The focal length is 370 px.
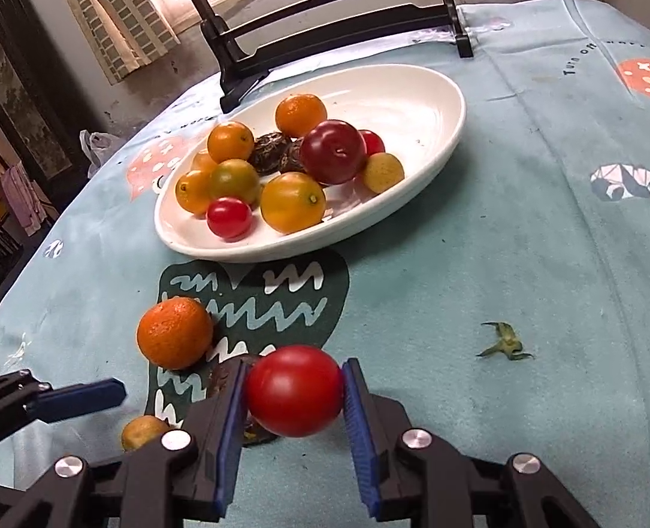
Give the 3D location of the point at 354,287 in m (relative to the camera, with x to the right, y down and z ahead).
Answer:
(0.016, 0.012, 0.194)

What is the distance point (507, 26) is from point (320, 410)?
1.771 ft

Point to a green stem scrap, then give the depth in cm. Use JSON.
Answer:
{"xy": [504, 346], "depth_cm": 13.8}

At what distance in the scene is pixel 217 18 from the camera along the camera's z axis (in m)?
0.469

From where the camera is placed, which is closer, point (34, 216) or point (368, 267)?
point (368, 267)

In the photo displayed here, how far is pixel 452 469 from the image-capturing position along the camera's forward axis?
0.222 ft

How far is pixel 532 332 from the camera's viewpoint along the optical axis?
0.137m

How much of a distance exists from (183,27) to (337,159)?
1.254 metres

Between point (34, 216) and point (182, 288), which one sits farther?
point (34, 216)

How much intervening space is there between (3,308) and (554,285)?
60.0cm

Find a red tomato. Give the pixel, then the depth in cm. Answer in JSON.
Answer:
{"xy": [294, 390], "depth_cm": 10.3}

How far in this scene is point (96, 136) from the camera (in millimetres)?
1072

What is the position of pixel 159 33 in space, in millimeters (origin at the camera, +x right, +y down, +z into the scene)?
(-546, -797, 983)

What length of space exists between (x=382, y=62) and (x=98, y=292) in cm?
41.8

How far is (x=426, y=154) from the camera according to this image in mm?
237

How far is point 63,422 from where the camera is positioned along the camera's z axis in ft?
0.655

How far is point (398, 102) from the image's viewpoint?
0.298 metres

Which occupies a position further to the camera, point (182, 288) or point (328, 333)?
point (182, 288)

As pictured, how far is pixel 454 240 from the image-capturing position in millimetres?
189
